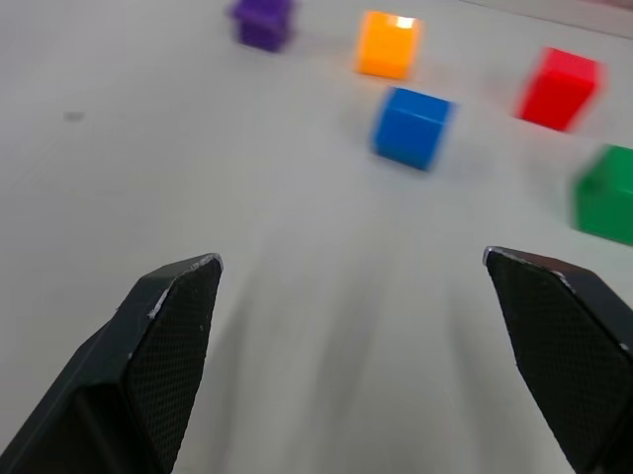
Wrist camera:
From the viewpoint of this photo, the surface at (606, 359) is 6.0 cm away.
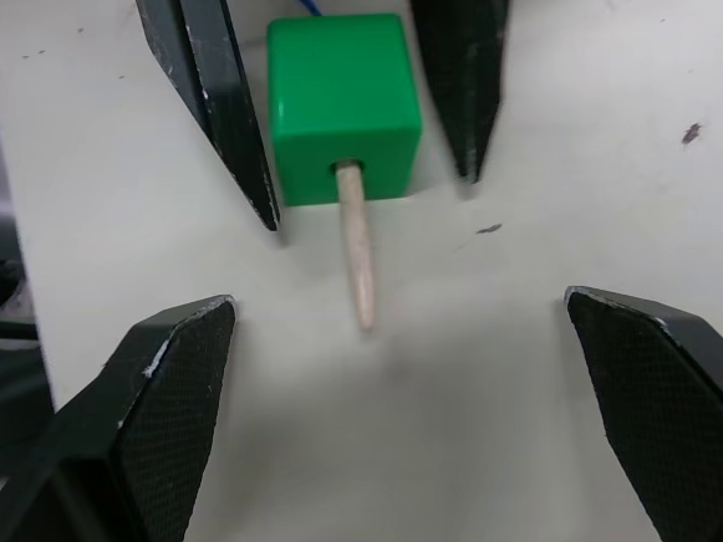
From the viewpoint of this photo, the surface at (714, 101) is 12.8 cm away.
